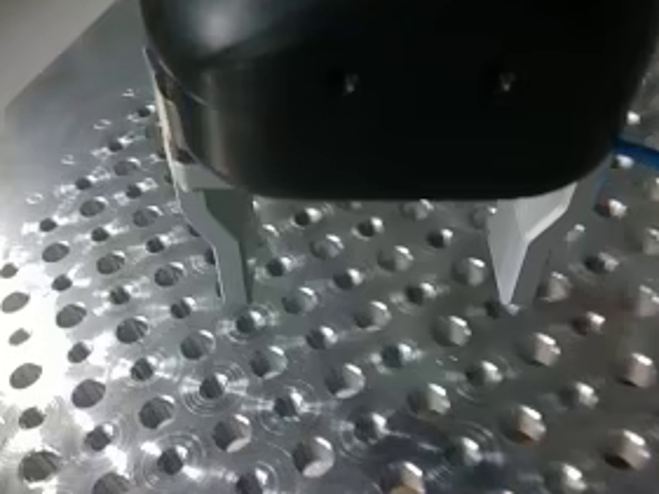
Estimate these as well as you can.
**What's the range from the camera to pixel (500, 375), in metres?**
0.160 m.

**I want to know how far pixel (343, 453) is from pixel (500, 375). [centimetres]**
3.9 cm.

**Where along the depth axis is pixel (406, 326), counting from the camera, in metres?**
0.174 m.

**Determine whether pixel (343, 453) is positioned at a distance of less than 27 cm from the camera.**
Yes.

